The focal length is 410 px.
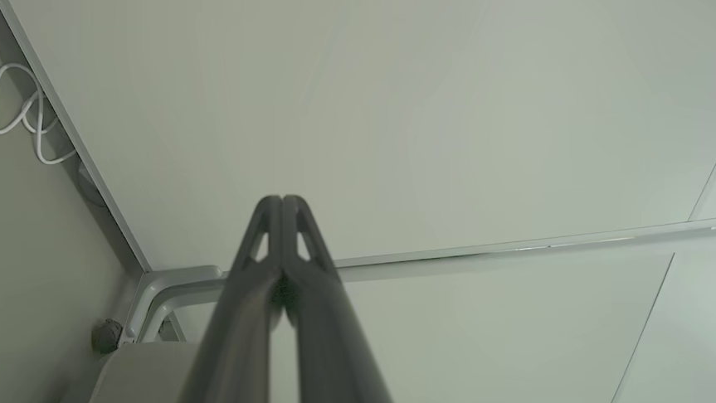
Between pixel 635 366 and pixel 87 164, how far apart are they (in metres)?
1.356

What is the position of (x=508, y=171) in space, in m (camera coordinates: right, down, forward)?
(0.266, -0.055, 0.770)

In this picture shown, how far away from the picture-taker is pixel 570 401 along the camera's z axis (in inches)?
46.82

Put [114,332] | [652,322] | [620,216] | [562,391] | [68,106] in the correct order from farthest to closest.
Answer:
1. [562,391]
2. [652,322]
3. [620,216]
4. [114,332]
5. [68,106]

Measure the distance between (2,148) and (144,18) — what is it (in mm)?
315

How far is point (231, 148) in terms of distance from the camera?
0.689m

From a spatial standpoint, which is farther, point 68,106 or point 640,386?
point 640,386

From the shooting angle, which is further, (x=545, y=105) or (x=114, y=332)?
(x=114, y=332)

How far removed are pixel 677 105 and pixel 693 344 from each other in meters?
0.674

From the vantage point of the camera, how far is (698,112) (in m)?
0.735

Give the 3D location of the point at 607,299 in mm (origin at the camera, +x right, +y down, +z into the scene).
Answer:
(537, 212, 966)

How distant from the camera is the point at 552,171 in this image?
2.551ft

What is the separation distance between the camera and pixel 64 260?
2.199 ft

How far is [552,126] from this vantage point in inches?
28.52

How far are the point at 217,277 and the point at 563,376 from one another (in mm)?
907

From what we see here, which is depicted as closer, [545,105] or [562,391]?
[545,105]

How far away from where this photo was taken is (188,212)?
0.764 m

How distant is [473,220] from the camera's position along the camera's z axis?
832mm

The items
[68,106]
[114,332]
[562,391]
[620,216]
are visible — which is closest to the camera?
[68,106]

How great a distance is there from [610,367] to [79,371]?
3.980 ft

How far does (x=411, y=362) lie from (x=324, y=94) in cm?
73.5

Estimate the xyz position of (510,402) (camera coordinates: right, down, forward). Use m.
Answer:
(0.405, 0.540, 1.175)

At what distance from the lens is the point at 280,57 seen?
60.4cm
